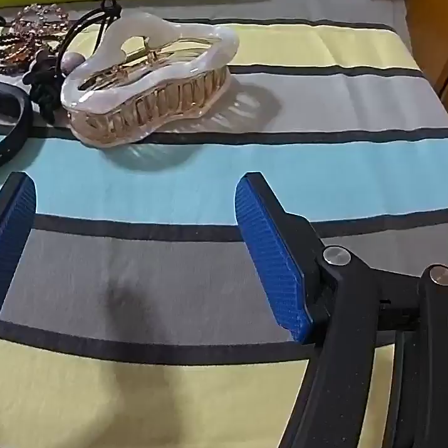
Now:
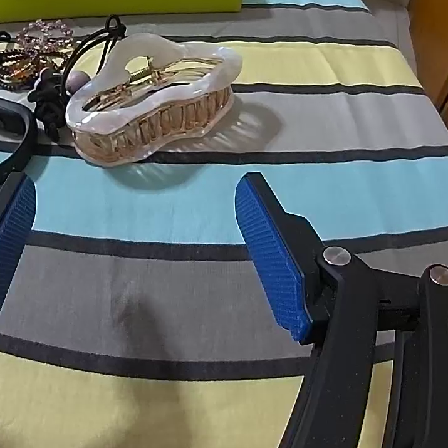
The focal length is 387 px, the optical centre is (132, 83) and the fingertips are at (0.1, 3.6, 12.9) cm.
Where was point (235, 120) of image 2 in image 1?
[233, 101]
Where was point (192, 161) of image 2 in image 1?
[190, 142]
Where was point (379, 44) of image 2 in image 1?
[377, 28]
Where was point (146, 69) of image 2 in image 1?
[142, 50]
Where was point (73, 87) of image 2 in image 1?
[68, 68]
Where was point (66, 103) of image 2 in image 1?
[61, 83]
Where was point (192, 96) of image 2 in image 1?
[188, 75]
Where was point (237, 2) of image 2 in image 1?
out of view
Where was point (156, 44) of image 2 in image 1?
[152, 24]
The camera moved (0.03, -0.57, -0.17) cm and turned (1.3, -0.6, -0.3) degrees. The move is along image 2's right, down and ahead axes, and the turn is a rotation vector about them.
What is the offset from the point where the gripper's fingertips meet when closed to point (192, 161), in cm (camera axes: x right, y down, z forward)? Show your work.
Same point in image 1: (190, 142)
Lens distortion: too large to triangulate
Depth ≈ 18.5 cm
Right of the camera ≈ 2.9 cm
Down from the camera ≈ 3.9 cm
From the fingertips = (right, down, depth) - fingertips = (2.9, 3.9, 18.5) - (0.1, 3.6, 12.9) = (2.8, 0.3, 5.6) cm
Between the fingers? no
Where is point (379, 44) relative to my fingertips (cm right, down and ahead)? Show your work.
Same point in image 1: (377, 28)
Lens distortion: too large to triangulate
Depth ≈ 24.2 cm
Right of the camera ≈ 18.2 cm
Down from the camera ≈ -2.8 cm
From the fingertips = (right, down, depth) - fingertips = (18.2, -2.8, 24.2) - (0.1, 3.6, 12.9) = (18.1, -6.4, 11.3) cm
Between the fingers? no
